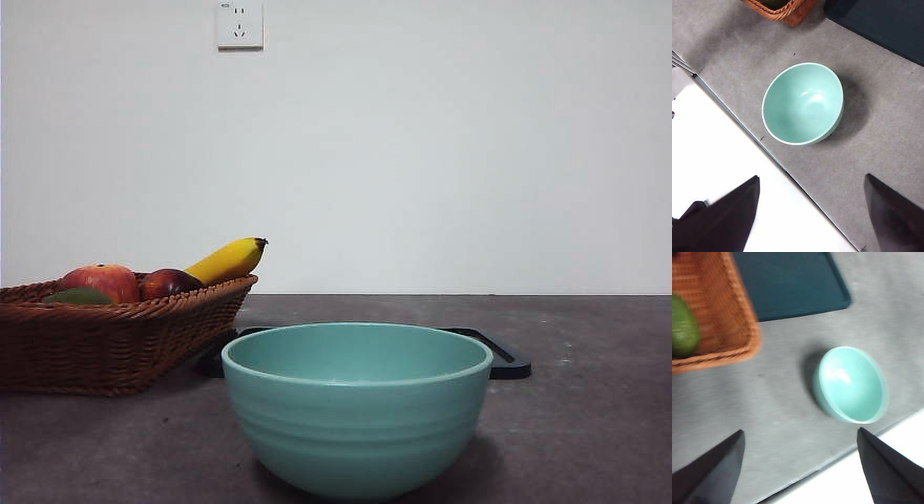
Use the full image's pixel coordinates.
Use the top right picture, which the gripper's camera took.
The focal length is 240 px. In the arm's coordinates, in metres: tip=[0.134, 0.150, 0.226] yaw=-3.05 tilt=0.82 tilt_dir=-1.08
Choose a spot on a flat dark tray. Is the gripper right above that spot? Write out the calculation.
Flat dark tray: pixel (912, 32)
Where the gripper would land: (873, 203)
Offset right in the picture ≈ 0.077 m
Offset up in the picture ≈ 0.235 m
Picture right, in the arm's axes = (cos(yaw), sin(yaw)) = (cos(-3.05), sin(-3.05)) = (-0.996, -0.091)
Picture up, in the arm's axes = (-sin(yaw), cos(yaw)) = (0.091, -0.996)
Move = offset right × picture right + offset up × picture up = 0.077 × (-0.996, -0.091) + 0.235 × (0.091, -0.996) = (-0.055, -0.241) m
Target = tip + move = (0.134, 0.150) + (-0.055, -0.241) = (0.079, -0.091) m
Length of the move = √((-0.055)² + (-0.241)²) = 0.247 m
Lined up (within 0.02 m)? 0.247 ≥ 0.02, so no
